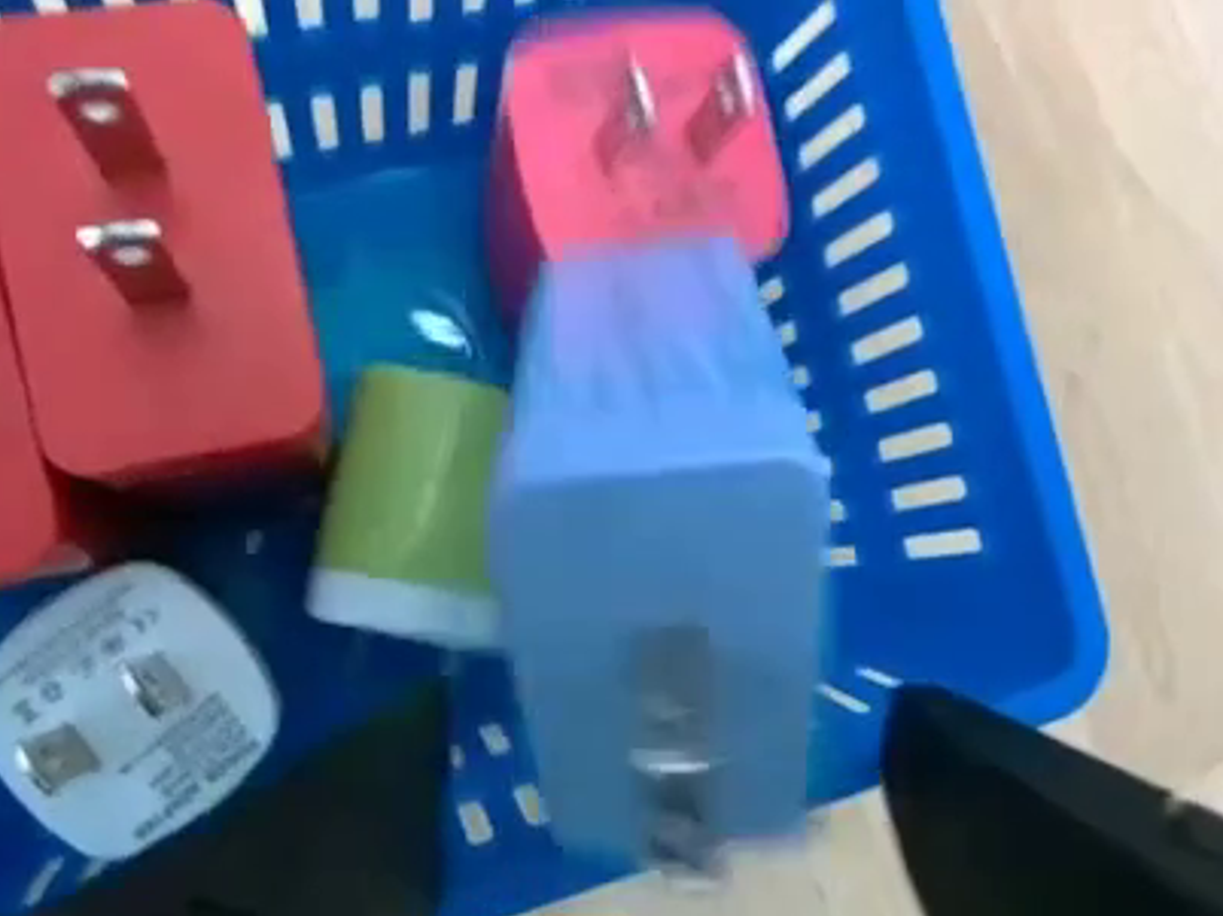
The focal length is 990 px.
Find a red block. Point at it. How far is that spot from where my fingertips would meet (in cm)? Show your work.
Where the fingertips would meet: at (662, 714), depth ≈ 10.9 cm
Red block: at (174, 372), depth ≈ 9.6 cm
Ahead = object depth - fingertip depth = 9.6 - 10.9 = -1.3 cm
Right of the fingertips ≈ -4.9 cm
Down from the fingertips ≈ -3.6 cm
Distance = √(ahead² + right² + down²) = √((-1.3)² + (-4.9)² + (-3.6)²) = 6.2 cm
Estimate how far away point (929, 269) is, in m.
0.12
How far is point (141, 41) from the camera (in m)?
0.10
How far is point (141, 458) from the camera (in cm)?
9.6
